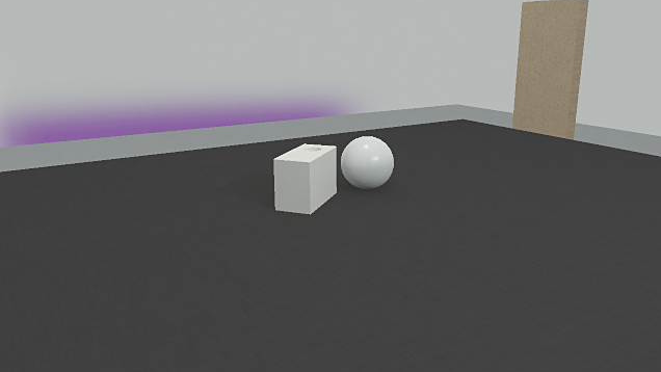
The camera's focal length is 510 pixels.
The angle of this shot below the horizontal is 17°.
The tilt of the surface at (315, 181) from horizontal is 90°.
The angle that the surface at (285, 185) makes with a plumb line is 0°.
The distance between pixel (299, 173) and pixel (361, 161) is 74 mm.
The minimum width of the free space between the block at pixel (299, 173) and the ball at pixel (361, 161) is 8 mm.
